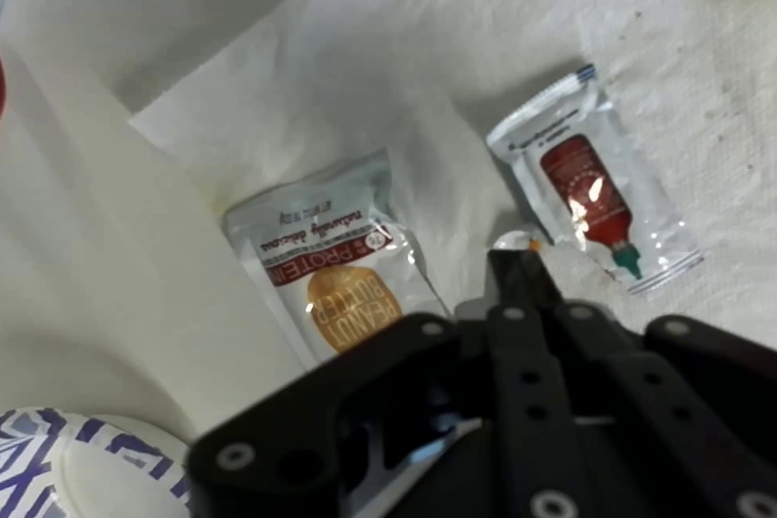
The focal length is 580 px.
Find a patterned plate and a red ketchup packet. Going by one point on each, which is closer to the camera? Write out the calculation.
Patterned plate: at (9, 479), depth ≈ 28.0 cm
Red ketchup packet: at (589, 184), depth ≈ 17.7 cm
Comparison: 17.7 < 28.0
Closer to the camera: red ketchup packet
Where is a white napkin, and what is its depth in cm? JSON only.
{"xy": [424, 36], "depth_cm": 17.8}
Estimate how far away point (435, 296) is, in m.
0.208
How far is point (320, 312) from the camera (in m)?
0.215
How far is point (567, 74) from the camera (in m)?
0.173
